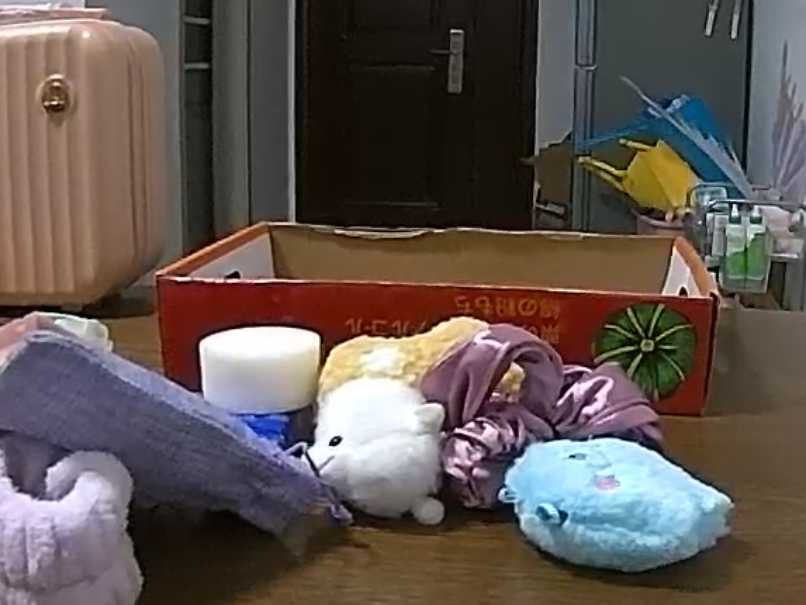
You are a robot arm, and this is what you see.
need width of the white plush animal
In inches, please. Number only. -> 2.2
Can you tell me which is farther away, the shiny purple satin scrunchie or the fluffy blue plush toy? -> shiny purple satin scrunchie
